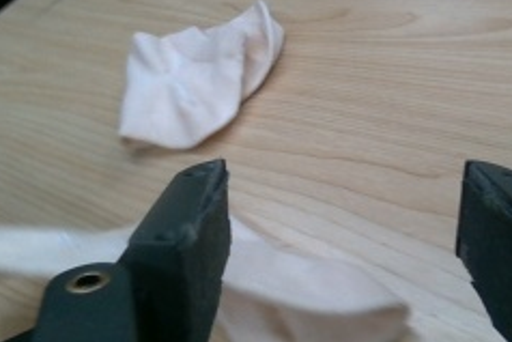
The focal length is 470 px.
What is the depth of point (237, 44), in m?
0.244
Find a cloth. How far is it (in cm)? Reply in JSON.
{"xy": [198, 69], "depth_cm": 25.4}
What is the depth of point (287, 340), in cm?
15.7
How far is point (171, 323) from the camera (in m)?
0.072
